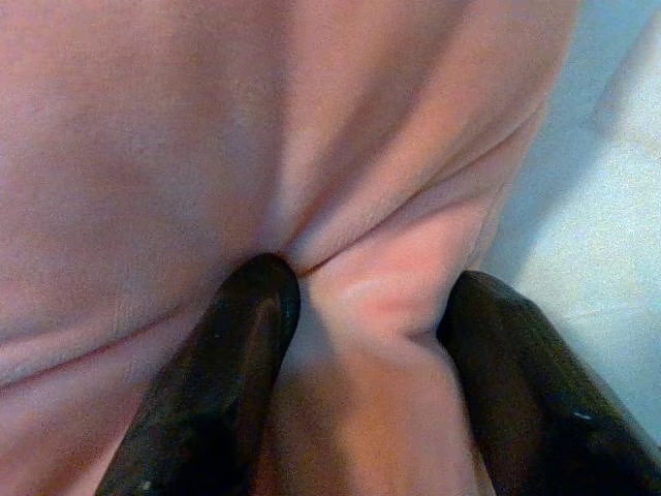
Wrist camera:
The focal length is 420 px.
What's the camera's distance to the spot at (580, 393)?
Looks like 2.4 in.
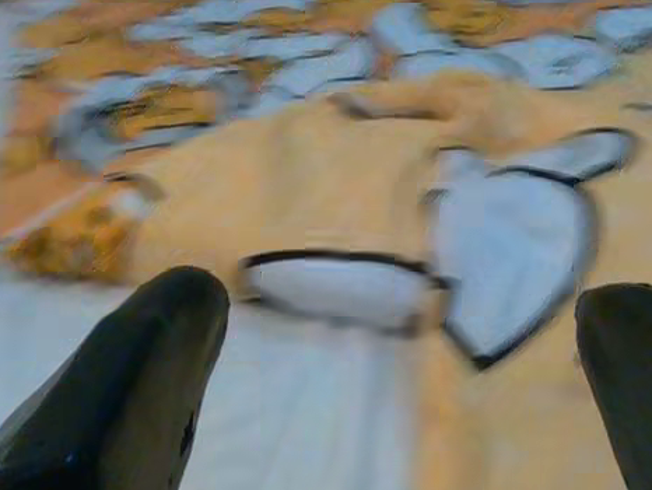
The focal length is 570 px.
What's the camera's distance to the spot at (314, 167)?
Looks like 13.5 in.
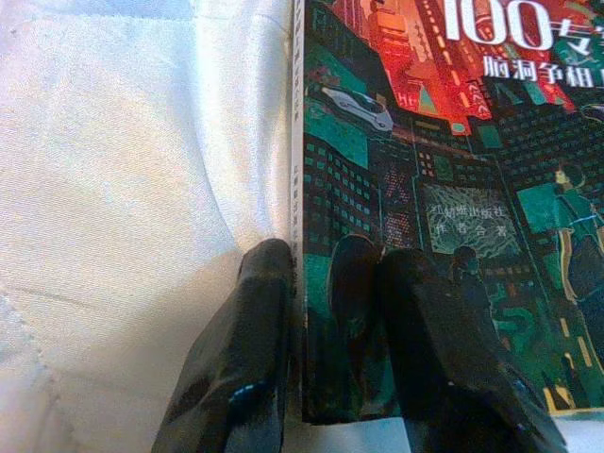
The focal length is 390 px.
What's the camera's distance to the spot at (369, 351)?
Looks like 3.5 in.
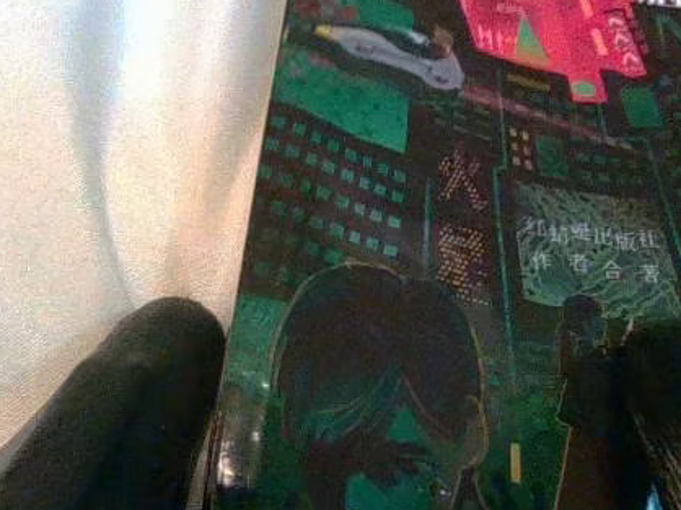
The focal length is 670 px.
What's the camera's distance to the spot at (447, 96)?
Looks like 4.5 in.
